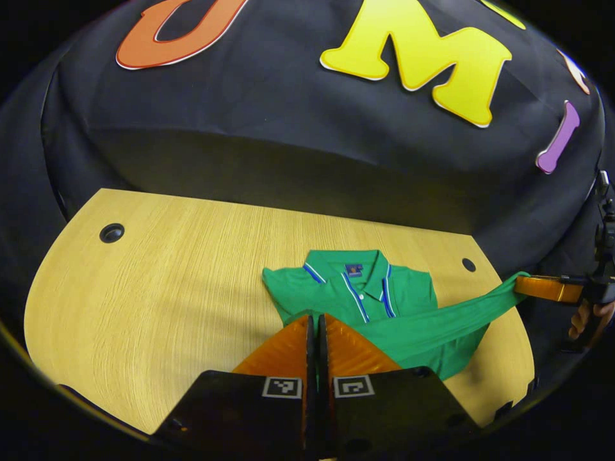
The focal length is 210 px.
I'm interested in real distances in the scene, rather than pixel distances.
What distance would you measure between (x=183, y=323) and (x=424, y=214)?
554mm

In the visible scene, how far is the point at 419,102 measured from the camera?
9.60 inches

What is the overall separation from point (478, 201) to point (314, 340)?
544 millimetres

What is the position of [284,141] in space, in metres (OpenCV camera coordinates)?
(-0.040, -0.167, 0.311)

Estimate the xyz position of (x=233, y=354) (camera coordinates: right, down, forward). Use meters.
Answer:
(-0.098, 0.177, 0.205)

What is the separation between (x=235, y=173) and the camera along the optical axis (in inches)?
13.86

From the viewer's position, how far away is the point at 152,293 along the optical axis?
0.238 meters

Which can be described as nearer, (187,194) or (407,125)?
(407,125)

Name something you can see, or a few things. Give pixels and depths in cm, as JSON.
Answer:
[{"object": "wooden table", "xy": [159, 301], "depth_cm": 23.2}, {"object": "green shirt", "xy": [357, 294], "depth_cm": 31.5}]

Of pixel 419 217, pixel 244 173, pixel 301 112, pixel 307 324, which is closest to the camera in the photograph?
pixel 307 324

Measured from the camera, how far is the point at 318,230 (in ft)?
1.420

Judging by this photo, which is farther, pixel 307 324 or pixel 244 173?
pixel 244 173

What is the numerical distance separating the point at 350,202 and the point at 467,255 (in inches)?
16.06

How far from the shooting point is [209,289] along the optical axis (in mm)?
279

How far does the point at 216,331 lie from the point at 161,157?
0.356 metres

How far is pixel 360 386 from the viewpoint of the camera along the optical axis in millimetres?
55

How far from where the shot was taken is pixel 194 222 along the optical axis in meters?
0.379

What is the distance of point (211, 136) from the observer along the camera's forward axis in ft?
0.943
